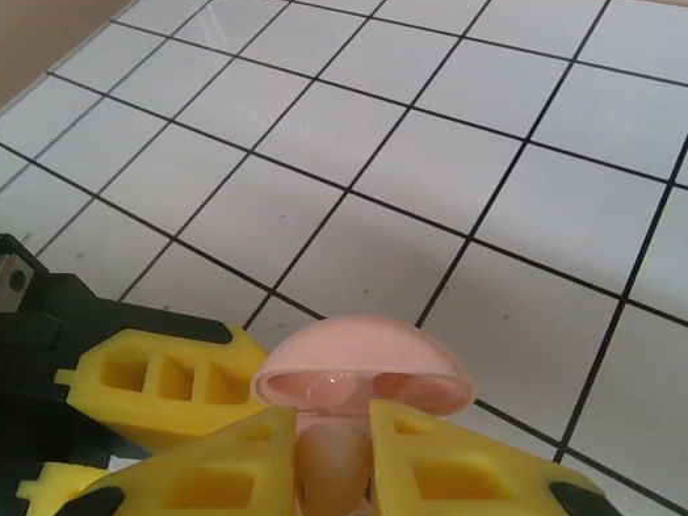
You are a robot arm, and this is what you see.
Pick the farther one: the spot at x=682, y=495 or the open lid at x=363, y=368. spot at x=682, y=495
How far away does the earbuds at x=335, y=473 sit from the point where this was shot (inches)? 3.4
Estimate how far from the lens the spot at x=137, y=235 is. (in inches) 16.1
Is the spot at x=250, y=344 out past 10 in from the camera? nope
Depth of the spot at x=307, y=9 from the viewer (inches)? 21.3
Can you tell how far the spot at x=532, y=264 is from the camera (inches)? 13.5
